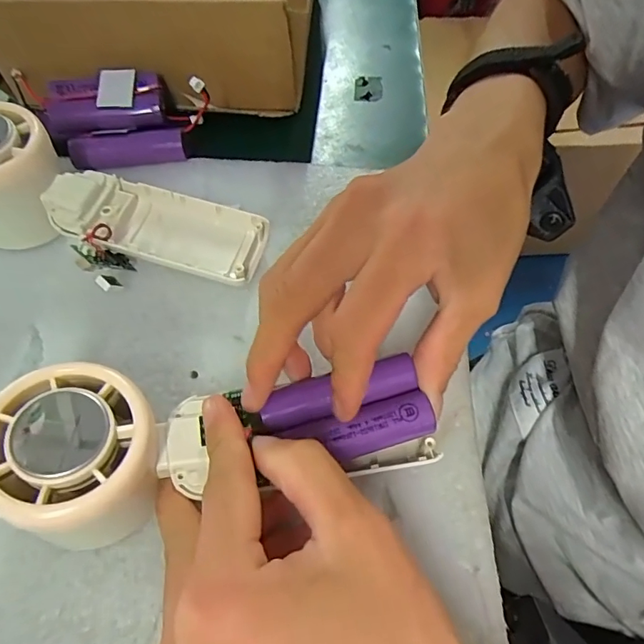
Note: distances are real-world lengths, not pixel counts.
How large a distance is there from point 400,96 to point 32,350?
0.953 feet

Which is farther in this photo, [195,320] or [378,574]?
[195,320]

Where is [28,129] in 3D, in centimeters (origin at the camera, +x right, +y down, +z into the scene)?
(-14.6, -9.6, 24.6)

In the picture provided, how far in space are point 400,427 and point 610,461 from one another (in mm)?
120

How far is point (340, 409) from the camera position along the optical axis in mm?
188

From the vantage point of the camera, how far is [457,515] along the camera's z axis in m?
0.201

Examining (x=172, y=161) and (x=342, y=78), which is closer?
(x=172, y=161)

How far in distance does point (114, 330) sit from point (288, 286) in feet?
0.369

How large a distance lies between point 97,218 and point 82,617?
180mm

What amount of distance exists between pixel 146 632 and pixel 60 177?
21.4 centimetres

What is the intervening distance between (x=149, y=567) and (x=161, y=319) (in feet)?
0.372

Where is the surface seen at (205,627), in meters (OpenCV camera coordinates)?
(-0.029, 0.076, 0.123)

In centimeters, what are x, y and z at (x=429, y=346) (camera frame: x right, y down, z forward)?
(4.3, 1.0, 19.7)

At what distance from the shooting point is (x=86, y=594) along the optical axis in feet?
0.614

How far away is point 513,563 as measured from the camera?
0.308 m

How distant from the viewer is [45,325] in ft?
0.810

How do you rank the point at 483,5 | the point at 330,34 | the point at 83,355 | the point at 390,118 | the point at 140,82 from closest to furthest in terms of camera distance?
the point at 83,355 → the point at 140,82 → the point at 390,118 → the point at 330,34 → the point at 483,5

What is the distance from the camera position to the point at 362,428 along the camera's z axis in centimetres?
19.0

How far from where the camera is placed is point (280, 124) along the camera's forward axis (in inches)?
12.93

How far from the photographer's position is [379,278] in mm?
160

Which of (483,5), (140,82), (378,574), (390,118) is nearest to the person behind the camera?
(378,574)

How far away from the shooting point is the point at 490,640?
0.581 ft

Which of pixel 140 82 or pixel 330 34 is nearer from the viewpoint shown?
pixel 140 82
